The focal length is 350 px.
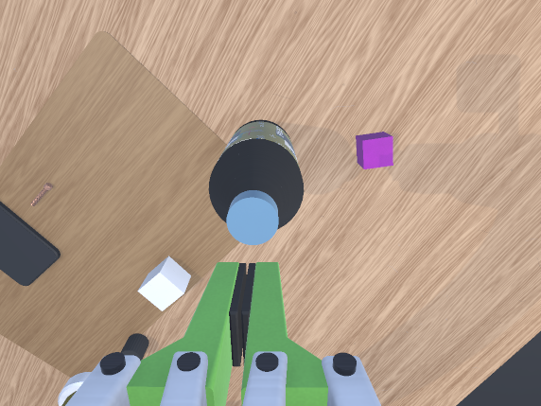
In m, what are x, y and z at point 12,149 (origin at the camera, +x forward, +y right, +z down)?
(0.374, -0.276, -0.058)

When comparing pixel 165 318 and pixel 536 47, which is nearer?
pixel 536 47

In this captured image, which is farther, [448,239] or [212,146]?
[448,239]

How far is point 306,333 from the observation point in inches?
18.19

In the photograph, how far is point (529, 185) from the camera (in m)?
0.389

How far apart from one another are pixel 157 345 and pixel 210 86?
1.134 feet

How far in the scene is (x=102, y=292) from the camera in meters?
0.438

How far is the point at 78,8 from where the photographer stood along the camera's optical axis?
1.082 ft

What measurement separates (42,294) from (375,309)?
42.8 cm

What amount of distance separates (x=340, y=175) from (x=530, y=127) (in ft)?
0.669

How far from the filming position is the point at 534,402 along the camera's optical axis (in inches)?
58.95

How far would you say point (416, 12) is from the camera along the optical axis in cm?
33.1

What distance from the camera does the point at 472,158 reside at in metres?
0.379

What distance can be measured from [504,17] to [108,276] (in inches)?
20.08

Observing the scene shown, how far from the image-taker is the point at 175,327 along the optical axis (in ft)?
1.505

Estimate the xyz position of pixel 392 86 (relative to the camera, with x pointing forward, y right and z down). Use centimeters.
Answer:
(35.4, 12.3, -11.8)

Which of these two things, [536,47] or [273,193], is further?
[536,47]
